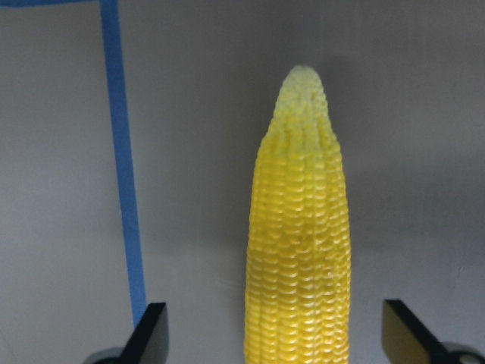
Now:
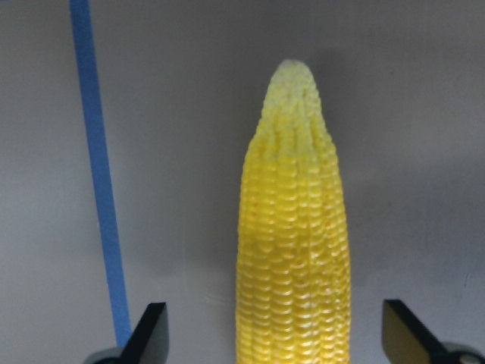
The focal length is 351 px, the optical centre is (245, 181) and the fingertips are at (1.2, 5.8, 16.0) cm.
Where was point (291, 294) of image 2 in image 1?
[296, 276]
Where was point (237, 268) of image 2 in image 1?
[248, 253]
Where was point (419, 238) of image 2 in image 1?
[416, 232]
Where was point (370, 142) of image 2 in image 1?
[372, 141]
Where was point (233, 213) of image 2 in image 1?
[245, 203]
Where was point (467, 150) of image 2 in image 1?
[461, 151]
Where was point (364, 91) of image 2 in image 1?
[367, 95]
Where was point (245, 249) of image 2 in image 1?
[255, 236]
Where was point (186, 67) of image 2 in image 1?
[204, 70]
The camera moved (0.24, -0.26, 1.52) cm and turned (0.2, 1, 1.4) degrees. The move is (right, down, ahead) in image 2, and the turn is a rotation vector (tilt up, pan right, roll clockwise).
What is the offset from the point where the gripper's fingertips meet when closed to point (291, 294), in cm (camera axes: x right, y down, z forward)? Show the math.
Same point in image 1: (296, 276)
Lens distortion: small
Corrected for the turn = (296, 276) rotated by (-0.2, -1, -1.4) degrees = (292, 276)
Disparity in y = 276 - 294 = -18 px
Pixels from centre = 276 - 181 = 95 px
Depth = (focal length * move down - pixels from centre * move ahead) / disparity = (351 * (-0.26) - 95 * 1.52) / (-18) = (-91.26 - 144.4) / (-18) = -235.66 / (-18) = 13.1 cm
Right of the camera = (x - centre x) * depth / focal length = (291 - 245) * 13.1 / 351 = 1.7 cm
Down from the camera = (y - centre y) * depth / focal length = (294 - 181) * 13.1 / 351 = 4.2 cm
From the fingertips = (right, down, depth) - fingertips = (1.7, 4.2, 13.1) - (1.2, 5.8, 16.0) = (0.5, -1.6, -2.9) cm
Would closing now pinch that exact spot? no
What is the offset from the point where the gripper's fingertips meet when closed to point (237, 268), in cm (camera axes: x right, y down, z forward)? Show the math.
Same point in image 1: (248, 253)
Lens distortion: small
Corrected for the turn = (248, 253) rotated by (-0.2, -1, -1.4) degrees = (244, 254)
Disparity in y = 254 - 268 = -14 px
Pixels from centre = 254 - 181 = 73 px
Depth = (focal length * move down - pixels from centre * move ahead) / disparity = (351 * (-0.26) - 73 * 1.52) / (-14) = (-91.26 - 110.96) / (-14) = -202.22 / (-14) = 14.4 cm
Right of the camera = (x - centre x) * depth / focal length = (237 - 245) * 14.4 / 351 = -0.3 cm
Down from the camera = (y - centre y) * depth / focal length = (268 - 181) * 14.4 / 351 = 3.6 cm
From the fingertips = (right, down, depth) - fingertips = (-0.3, 3.6, 14.4) - (1.2, 5.8, 16.0) = (-1.5, -2.2, -1.6) cm
Would closing now pinch that exact spot? no
